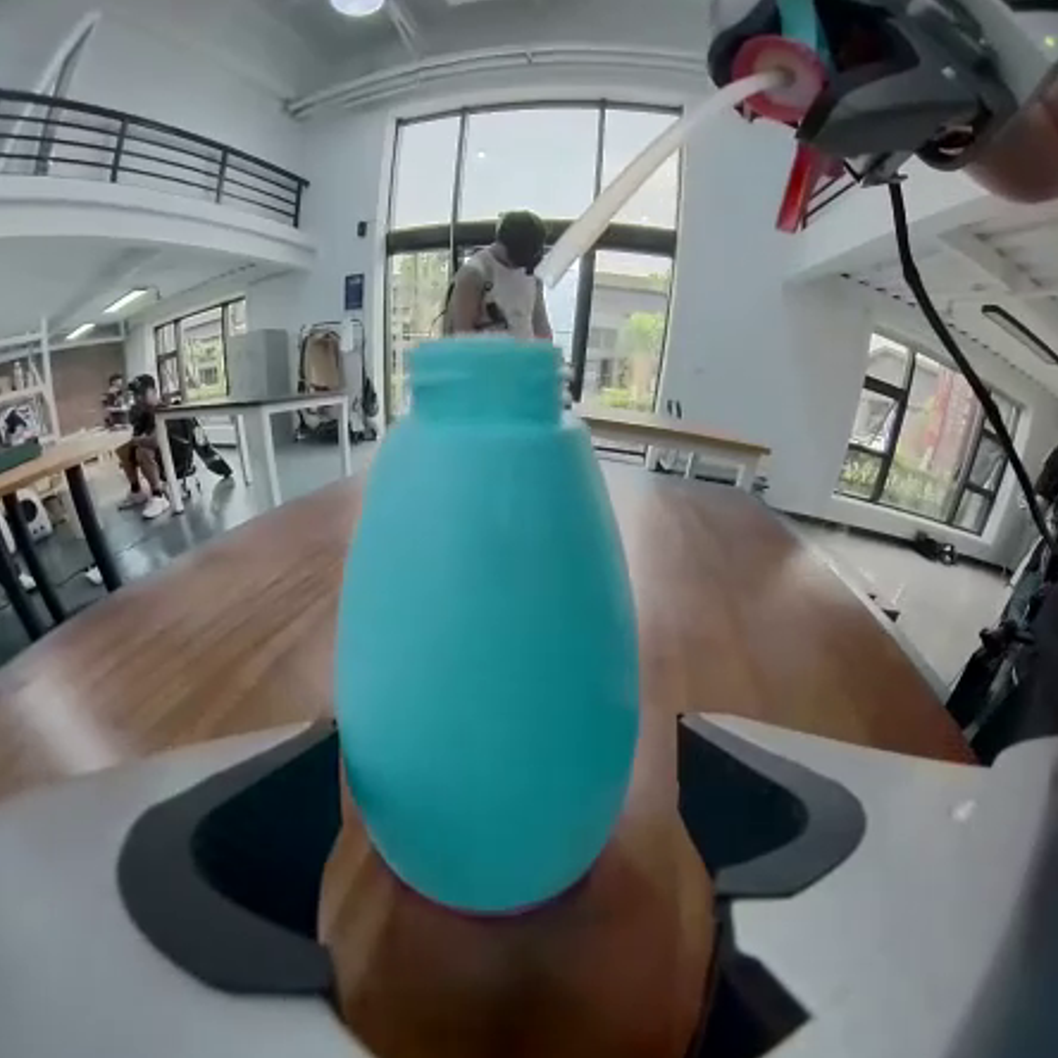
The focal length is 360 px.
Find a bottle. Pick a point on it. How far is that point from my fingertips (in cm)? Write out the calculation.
Where the fingertips would meet: pixel (539, 714), depth ~ 11.0 cm
Bottle: pixel (487, 625), depth ~ 6.9 cm
Forward = object depth - fingertip depth = 6.9 - 11.0 = -4.1 cm
Right of the fingertips ~ -1.3 cm
Down from the fingertips ~ -3.9 cm
Total distance = sqrt(forward**2 + right**2 + down**2) = sqrt((-4.1)**2 + (-1.3)**2 + (-3.9)**2) = 5.8 cm
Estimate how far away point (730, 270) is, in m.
2.747
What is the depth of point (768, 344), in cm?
294.6
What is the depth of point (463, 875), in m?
0.081
